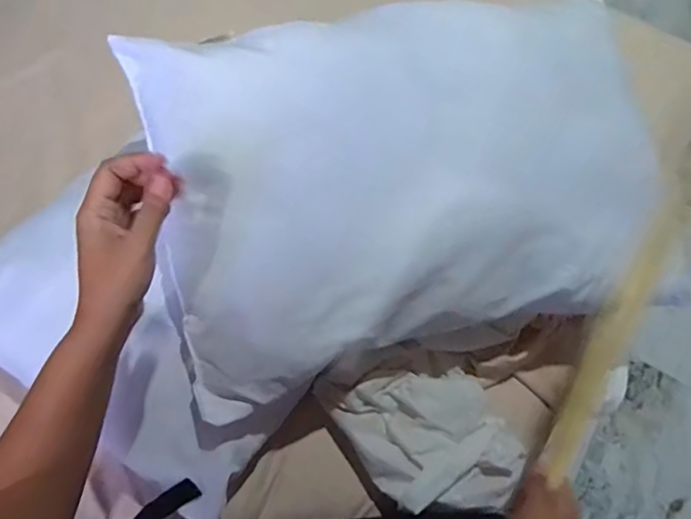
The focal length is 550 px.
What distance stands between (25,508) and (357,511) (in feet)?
1.25

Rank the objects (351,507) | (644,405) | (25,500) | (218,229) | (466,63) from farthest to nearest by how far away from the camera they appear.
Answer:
(644,405) → (351,507) → (466,63) → (218,229) → (25,500)

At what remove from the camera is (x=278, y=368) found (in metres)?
0.54

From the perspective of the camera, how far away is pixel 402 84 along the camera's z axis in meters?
0.57

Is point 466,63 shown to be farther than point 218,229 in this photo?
Yes

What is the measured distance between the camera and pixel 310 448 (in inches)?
25.92

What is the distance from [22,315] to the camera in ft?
1.95

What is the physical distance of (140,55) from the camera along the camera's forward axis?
0.58 m

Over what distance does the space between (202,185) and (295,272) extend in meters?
0.12

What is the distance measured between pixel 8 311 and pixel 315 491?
0.41m

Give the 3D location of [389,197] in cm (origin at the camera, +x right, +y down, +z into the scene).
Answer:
(4.3, -6.1, 54.7)

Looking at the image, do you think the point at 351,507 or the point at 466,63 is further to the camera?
the point at 351,507

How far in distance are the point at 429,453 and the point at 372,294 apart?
217mm

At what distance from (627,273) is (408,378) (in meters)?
0.27

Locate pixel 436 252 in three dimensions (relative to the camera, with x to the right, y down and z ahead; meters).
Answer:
(0.091, -0.007, 0.561)

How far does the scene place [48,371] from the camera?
39.8cm

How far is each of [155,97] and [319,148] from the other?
0.18 meters

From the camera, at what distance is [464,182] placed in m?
0.56

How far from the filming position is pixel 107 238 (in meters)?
0.40

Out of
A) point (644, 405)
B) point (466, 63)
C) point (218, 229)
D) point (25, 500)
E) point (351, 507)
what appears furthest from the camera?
point (644, 405)

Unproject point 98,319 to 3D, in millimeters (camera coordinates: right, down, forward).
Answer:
(-184, 45, 403)

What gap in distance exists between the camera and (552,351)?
698mm

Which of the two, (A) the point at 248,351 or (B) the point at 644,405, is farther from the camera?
(B) the point at 644,405
